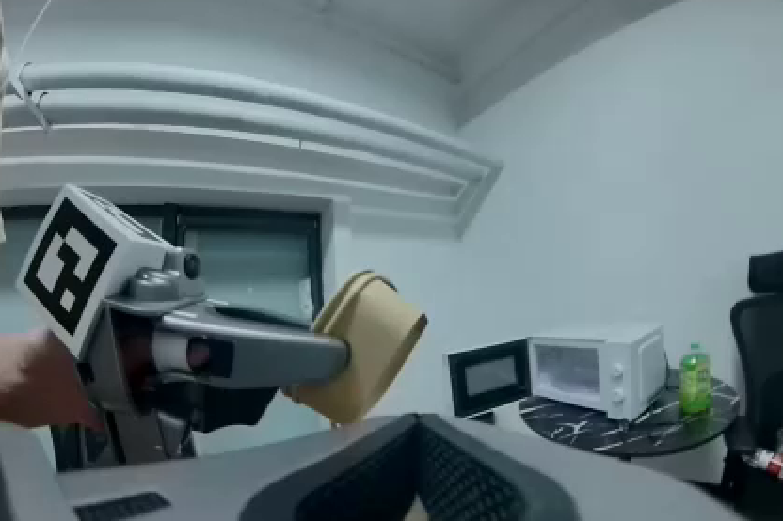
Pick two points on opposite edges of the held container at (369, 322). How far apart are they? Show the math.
Real size ≈ 9.4 cm
Edges: (318, 410), (394, 287)
Apparent size = sqrt((394 - 318)^2 + (410 - 287)^2) = 145 px
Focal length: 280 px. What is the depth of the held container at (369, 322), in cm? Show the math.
Depth = focal length * real size / apparent size = 280 * 9.4 / 145 = 18.2 cm
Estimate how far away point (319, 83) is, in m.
1.633
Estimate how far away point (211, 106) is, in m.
1.023
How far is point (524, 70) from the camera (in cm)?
170.0
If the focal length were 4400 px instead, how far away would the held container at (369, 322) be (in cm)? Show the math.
Depth = focal length * real size / apparent size = 4400 * 9.4 / 145 = 285.2 cm
